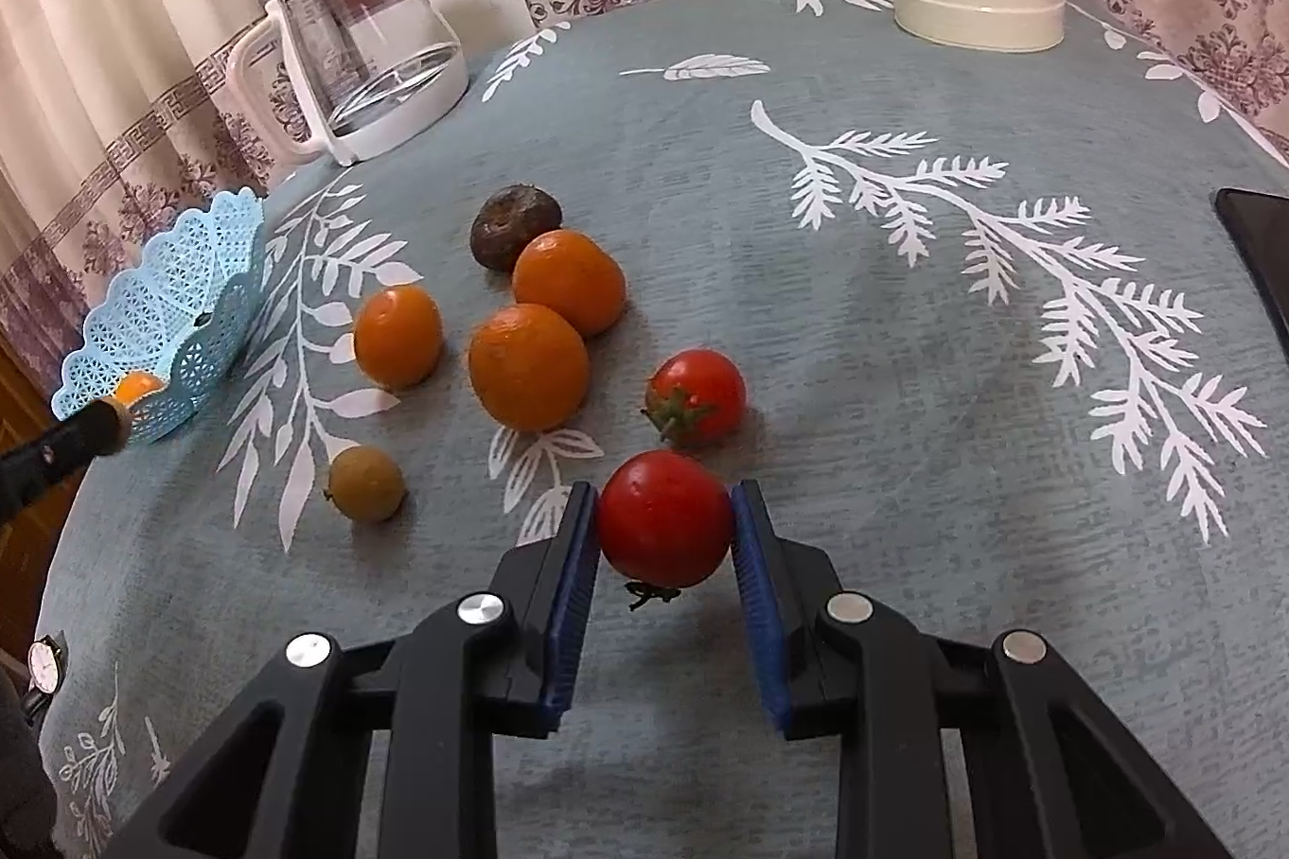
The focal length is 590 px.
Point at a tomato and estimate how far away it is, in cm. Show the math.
Location: (694, 397)
Edges: (650, 420), (740, 375)
Size in the image = sqrt((740 - 650)**2 + (420 - 375)**2) = 101 px
Actual size ~ 2.7 cm
Distance = focal length * actual size / size in the image = 590 * 2.7 / 101 = 15.8 cm
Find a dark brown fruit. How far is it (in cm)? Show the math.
Location: (515, 214)
Edges: (474, 258), (546, 192)
Size in the image = sqrt((546 - 474)**2 + (258 - 192)**2) = 98 px
Actual size ~ 4.3 cm
Distance = focal length * actual size / size in the image = 590 * 4.3 / 98 = 25.9 cm
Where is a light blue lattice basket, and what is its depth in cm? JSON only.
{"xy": [173, 317], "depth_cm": 32.7}
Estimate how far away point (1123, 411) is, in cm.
12.7
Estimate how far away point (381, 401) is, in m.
0.218
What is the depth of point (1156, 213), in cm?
16.8
